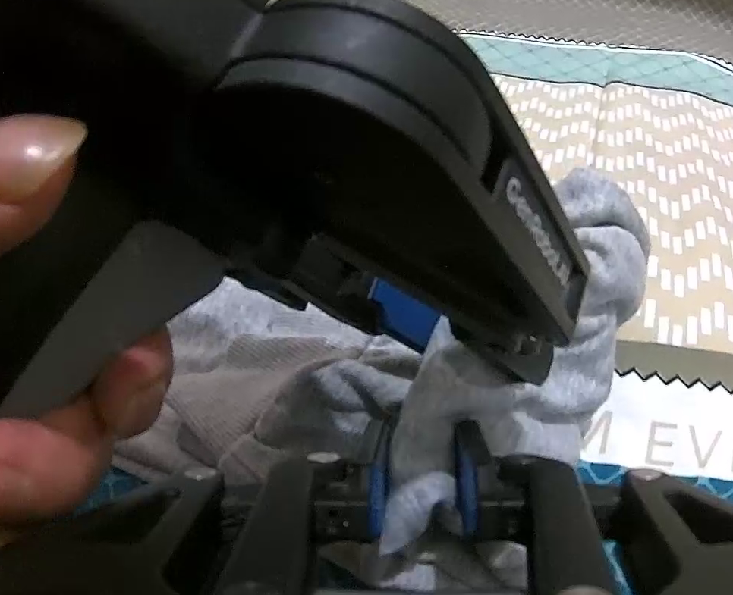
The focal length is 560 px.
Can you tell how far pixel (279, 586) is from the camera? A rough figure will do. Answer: roughly 0.06 m
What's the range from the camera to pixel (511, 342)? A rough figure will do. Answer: roughly 0.12 m
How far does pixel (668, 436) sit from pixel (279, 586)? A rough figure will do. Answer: roughly 0.18 m
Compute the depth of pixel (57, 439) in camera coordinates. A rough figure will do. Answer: roughly 0.09 m
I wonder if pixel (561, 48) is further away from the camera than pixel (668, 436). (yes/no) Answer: yes
